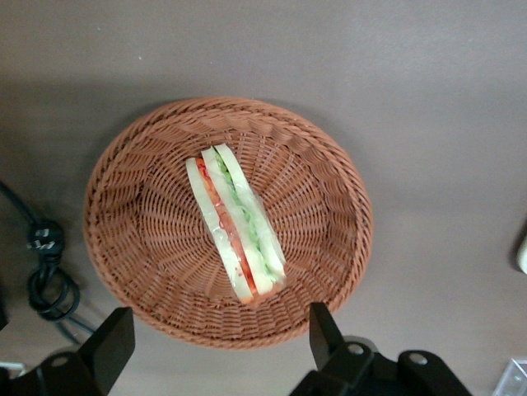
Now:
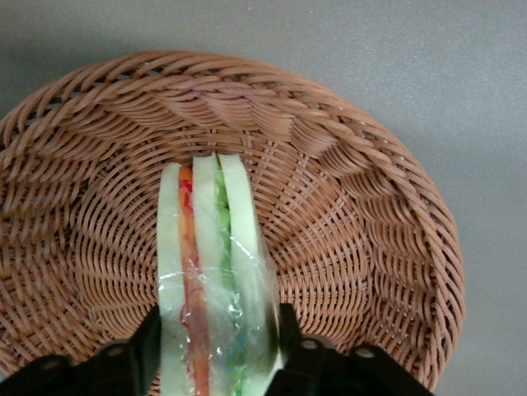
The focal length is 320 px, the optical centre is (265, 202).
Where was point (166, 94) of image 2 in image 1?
[180, 123]
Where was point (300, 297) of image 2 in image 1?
[283, 222]
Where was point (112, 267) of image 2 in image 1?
[167, 232]
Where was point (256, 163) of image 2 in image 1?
[236, 147]
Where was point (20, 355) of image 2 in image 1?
[128, 293]
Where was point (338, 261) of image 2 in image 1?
[299, 195]
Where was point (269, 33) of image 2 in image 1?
[225, 73]
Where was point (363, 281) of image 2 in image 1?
[319, 204]
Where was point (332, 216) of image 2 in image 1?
[288, 168]
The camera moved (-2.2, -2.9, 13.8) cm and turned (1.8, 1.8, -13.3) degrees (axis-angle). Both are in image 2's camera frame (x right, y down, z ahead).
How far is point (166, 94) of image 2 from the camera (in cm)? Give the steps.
Same point in image 1: (180, 123)
Lens distortion: small
Without the rotation = (180, 123) rotated by (-1.8, -1.8, 13.3) degrees = (189, 114)
Disparity in x = 189 − 166 = 23 px
Pixels from centre = 189 − 265 = -76 px
Depth = (focal length × move right − pixels from centre × move ahead) ÷ disparity = (320 × (-2.2) − (-76) × 13.8) ÷ 23 = (-704 − (-1048.8)) ÷ 23 = 344.8 ÷ 23 = 15.0 cm
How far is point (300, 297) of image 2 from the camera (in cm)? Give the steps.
Same point in image 1: (283, 222)
Lens distortion: small
Without the rotation = (283, 222) rotated by (-1.8, -1.8, 13.3) degrees = (267, 234)
Disparity in y = 234 − 297 = -63 px
Pixels from centre = 234 − 202 = 32 px
Depth = (focal length × move down − pixels from centre × move ahead) ÷ disparity = (320 × (-2.9) − 32 × 13.8) ÷ (-63) = (-928 − 441.6) ÷ (-63) = -1369.6 ÷ (-63) = 21.7 cm
